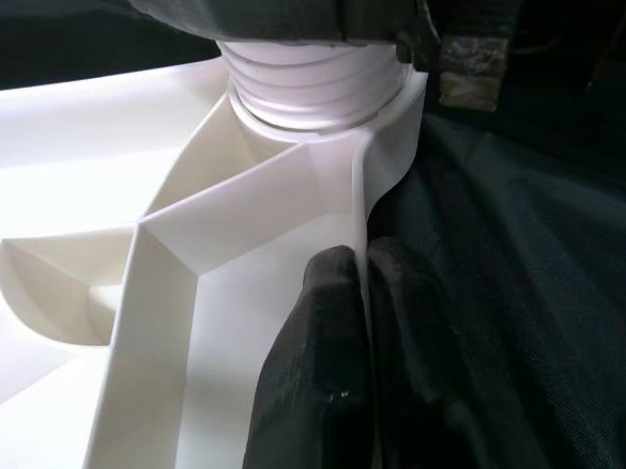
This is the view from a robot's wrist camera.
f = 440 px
more distant: the socket seen at (314, 94) or point (391, 439) = socket seen at (314, 94)
point (584, 311) distance from lens (inches) = 4.8
less depth (point (381, 250) vs point (445, 342)) = point (445, 342)
